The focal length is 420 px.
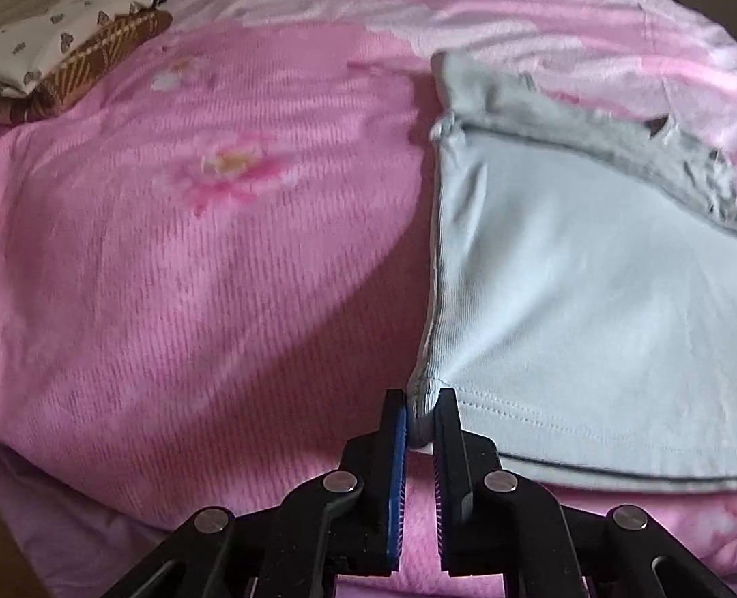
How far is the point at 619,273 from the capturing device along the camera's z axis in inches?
7.52

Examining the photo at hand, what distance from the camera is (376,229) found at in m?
0.191

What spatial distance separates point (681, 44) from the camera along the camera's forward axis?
1.560 ft

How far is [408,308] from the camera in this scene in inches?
6.69

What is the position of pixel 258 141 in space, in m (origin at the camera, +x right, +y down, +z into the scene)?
(-0.067, -0.092, 0.231)

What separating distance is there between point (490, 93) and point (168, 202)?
0.255 m

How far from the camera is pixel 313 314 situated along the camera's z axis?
16.9cm

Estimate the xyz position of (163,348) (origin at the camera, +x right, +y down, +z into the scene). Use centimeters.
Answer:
(-8.8, 2.1, 16.4)

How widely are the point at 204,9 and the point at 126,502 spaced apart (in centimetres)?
57.0

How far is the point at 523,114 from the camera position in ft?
0.946

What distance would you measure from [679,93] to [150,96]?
23.46 inches

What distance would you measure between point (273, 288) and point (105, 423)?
0.099m

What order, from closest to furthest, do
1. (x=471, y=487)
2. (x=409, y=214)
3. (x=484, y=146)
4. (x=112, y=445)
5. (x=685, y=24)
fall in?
(x=471, y=487) < (x=112, y=445) < (x=409, y=214) < (x=484, y=146) < (x=685, y=24)

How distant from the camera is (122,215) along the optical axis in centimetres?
18.8

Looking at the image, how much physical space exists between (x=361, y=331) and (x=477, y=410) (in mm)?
55

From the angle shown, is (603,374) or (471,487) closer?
(471,487)

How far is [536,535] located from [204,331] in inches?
5.88

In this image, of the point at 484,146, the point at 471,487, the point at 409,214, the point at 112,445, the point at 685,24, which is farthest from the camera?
the point at 685,24

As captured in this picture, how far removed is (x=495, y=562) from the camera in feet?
0.205

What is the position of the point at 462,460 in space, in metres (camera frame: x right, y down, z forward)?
(0.020, 0.035, 0.085)

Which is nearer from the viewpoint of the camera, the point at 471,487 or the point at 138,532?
the point at 471,487

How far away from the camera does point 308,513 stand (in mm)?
69
